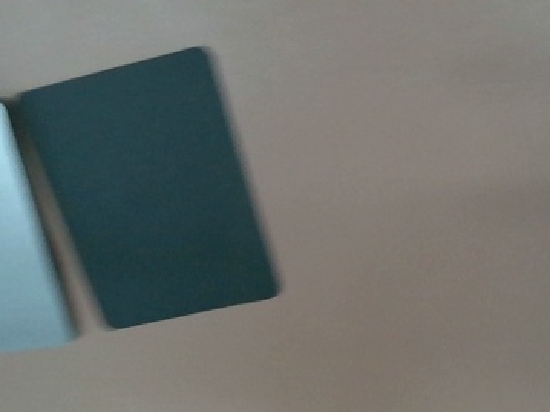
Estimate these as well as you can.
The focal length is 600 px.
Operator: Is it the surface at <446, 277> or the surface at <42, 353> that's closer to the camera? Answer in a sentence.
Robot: I'd say the surface at <446, 277>.
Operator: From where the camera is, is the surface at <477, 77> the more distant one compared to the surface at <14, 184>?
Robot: No.
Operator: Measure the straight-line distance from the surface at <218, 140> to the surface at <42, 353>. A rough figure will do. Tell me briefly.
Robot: approx 257 mm
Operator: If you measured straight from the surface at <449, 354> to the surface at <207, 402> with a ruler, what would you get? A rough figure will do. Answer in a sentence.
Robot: My estimate is 222 mm.
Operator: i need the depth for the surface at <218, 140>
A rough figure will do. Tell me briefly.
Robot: Around 475 mm.
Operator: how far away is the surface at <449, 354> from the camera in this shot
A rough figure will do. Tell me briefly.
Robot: Looks like 493 mm.
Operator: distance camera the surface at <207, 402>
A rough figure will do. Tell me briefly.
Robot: About 543 mm from the camera.
